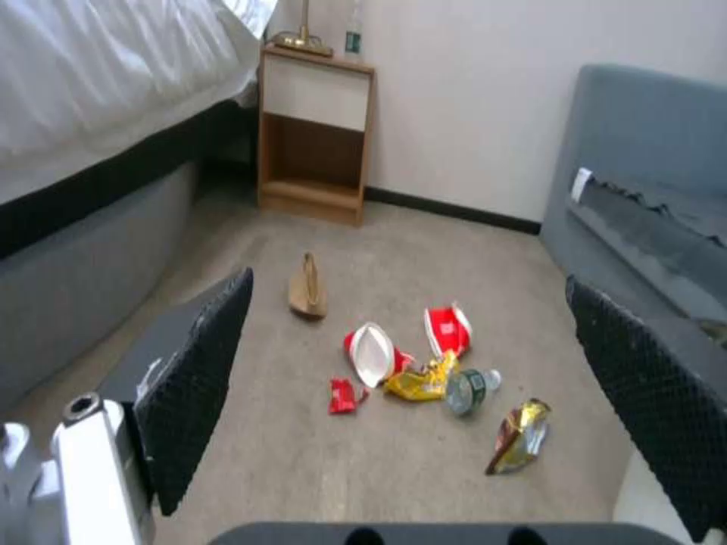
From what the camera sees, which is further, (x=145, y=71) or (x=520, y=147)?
(x=520, y=147)

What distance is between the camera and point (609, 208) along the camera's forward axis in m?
1.104

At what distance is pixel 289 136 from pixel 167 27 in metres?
0.781

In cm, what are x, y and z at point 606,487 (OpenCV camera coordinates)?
(43.2, 28.0, 65.1)

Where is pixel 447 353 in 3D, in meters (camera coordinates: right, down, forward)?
(0.182, 0.122, 0.794)

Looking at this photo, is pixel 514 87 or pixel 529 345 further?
pixel 514 87

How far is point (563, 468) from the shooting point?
0.664 metres

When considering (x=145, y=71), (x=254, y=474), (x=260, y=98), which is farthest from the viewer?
(x=260, y=98)

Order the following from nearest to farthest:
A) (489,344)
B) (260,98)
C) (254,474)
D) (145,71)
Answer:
(254,474)
(145,71)
(489,344)
(260,98)

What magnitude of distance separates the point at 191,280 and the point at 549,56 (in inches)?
56.54

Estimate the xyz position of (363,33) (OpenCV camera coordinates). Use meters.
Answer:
(0.001, -0.723, 1.460)

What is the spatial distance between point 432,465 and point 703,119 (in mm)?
1475

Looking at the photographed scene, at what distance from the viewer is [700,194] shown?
125.9 cm

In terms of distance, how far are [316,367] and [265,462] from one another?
0.209 meters

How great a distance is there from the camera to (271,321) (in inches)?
33.59

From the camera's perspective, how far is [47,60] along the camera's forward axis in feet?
1.607

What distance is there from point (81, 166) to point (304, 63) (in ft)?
2.553

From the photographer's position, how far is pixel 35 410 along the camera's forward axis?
574 mm

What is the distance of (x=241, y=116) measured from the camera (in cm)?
130.2

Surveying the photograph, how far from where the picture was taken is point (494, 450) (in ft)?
2.206

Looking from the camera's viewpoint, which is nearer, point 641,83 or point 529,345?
point 529,345

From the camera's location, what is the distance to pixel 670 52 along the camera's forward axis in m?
1.426

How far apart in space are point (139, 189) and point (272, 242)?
417mm
